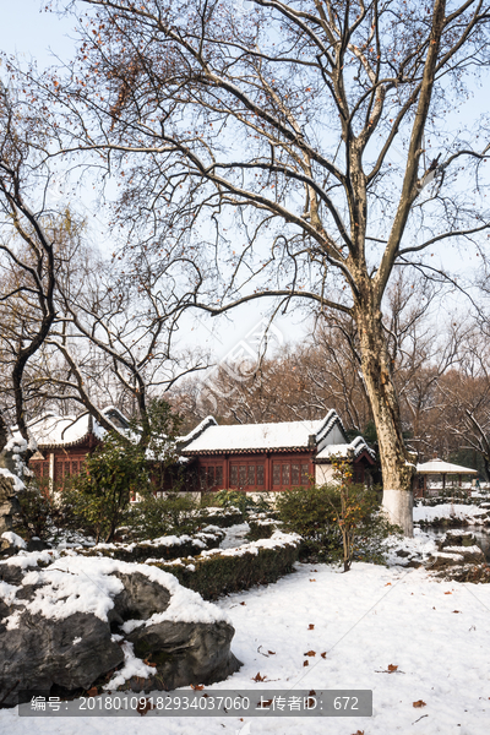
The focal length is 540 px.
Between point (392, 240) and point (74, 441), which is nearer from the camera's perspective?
point (392, 240)

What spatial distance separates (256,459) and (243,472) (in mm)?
866

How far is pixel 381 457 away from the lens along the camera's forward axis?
12273 mm

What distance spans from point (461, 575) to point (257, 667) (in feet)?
17.4

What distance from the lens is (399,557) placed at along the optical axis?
1030 cm

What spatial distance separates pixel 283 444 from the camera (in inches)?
894

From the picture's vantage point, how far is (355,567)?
31.4 feet

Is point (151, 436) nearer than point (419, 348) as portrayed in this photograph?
Yes

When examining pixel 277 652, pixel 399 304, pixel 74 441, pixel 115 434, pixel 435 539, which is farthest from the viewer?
pixel 399 304

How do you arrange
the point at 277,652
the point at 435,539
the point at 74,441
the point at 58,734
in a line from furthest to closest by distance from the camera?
the point at 74,441 → the point at 435,539 → the point at 277,652 → the point at 58,734

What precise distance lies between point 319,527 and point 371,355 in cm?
409

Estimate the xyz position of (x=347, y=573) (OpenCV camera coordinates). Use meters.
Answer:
(1.71, 3.45, 9.02)

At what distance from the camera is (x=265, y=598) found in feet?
24.4

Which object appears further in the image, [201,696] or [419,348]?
[419,348]

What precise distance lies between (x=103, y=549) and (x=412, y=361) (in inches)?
994

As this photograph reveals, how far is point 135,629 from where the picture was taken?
4.34 m

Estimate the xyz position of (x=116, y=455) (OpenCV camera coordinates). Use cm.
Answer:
(-198, 135, 834)

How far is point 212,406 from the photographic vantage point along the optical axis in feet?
142

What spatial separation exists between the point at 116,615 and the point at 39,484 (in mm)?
6598

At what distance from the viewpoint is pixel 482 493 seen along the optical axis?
106 feet

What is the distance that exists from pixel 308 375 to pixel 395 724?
27025mm

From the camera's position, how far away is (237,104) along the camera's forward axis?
1187 centimetres

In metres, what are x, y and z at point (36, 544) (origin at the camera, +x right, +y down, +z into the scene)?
(-3.50, 2.96, 9.04)
